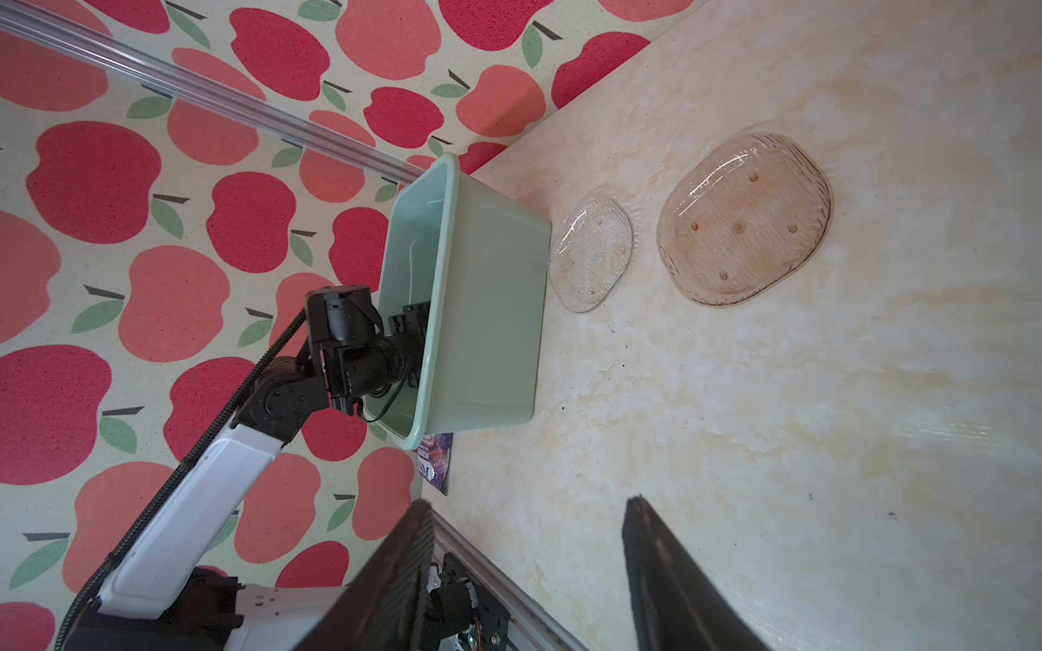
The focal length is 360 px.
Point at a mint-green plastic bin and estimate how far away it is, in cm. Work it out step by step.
Position in the image: (468, 247)
Opposite edges: (447, 432), (473, 179)
Size in the image = sqrt((473 - 447)^2 + (432 - 179)^2) = 254 px
Physical size ≈ 30.9 cm
Depth = focal length * physical size / size in the image = 360 * 30.9 / 254 = 43.8 cm
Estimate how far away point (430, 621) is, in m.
0.518
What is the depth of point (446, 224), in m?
0.444
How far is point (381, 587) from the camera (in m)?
0.064
